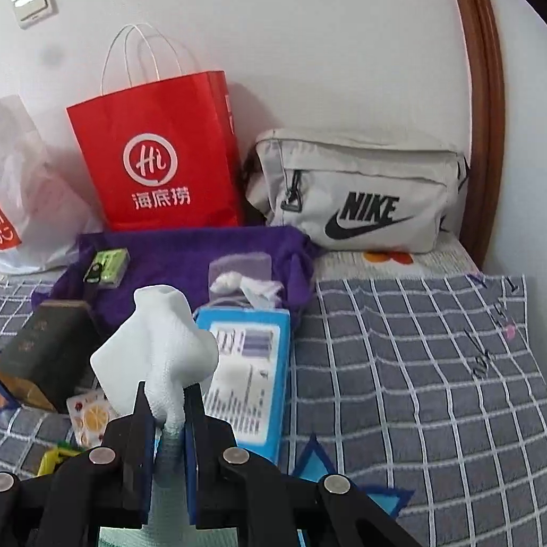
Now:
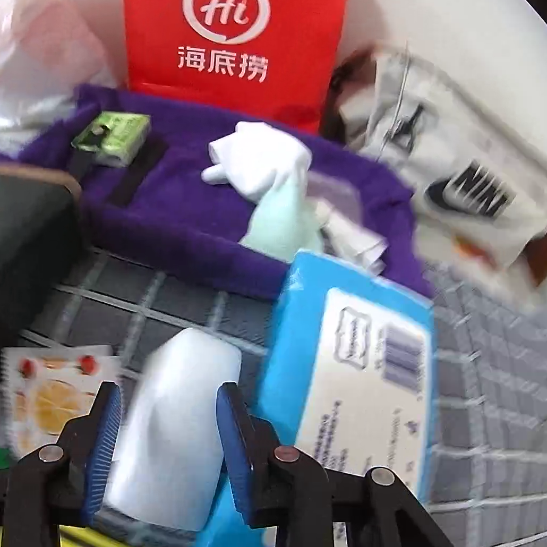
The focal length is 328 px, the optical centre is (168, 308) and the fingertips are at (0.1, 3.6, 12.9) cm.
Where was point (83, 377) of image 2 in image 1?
[107, 401]
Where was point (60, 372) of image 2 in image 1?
[96, 402]
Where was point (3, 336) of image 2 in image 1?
[65, 392]
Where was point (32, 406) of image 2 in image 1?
[84, 422]
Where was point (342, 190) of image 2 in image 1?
[259, 258]
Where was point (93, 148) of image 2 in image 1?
[95, 280]
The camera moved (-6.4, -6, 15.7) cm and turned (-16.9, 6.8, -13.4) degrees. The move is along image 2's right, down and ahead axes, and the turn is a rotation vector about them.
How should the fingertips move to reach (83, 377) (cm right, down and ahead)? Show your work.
Same point in image 1: (107, 401)
Lens distortion: small
Without the rotation = (107, 401) rotated by (16.9, -6.8, 13.4) degrees = (60, 283)
Parallax in y = 283 - 377 = -94 px
Pixels from centre = 283 - 308 = -25 px
Depth = (focal length * move down - pixels from centre * move ahead) / parallax = (328 * (-6) - (-25) * 15.7) / (-94) = (-1968 - (-392.5)) / (-94) = -1575.5 / (-94) = 16.8 cm
Right of the camera ~ -4.6 cm
Down from the camera ~ 3.7 cm
Offset = (right, down, depth) - fingertips = (-4.6, 3.7, 16.8) - (0.1, 3.6, 12.9) = (-4.7, 0.1, 3.9) cm
Would the fingertips close on that exact spot? no
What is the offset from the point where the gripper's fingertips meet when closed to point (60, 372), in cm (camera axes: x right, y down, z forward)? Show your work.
Same point in image 1: (96, 402)
Lens distortion: small
Without the rotation = (96, 402) rotated by (16.9, -6.8, 13.4) degrees = (48, 281)
Parallax in y = 281 - 372 = -91 px
Pixels from centre = 281 - 308 = -27 px
Depth = (focal length * move down - pixels from centre * move ahead) / parallax = (328 * (-6) - (-27) * 15.7) / (-91) = (-1968 - (-423.9)) / (-91) = -1544.1 / (-91) = 17.0 cm
Right of the camera ~ -5.9 cm
Down from the camera ~ 3.5 cm
Offset = (right, down, depth) - fingertips = (-5.9, 3.5, 17.0) - (0.1, 3.6, 12.9) = (-6.0, -0.1, 4.1) cm
Would the fingertips close on that exact spot? no
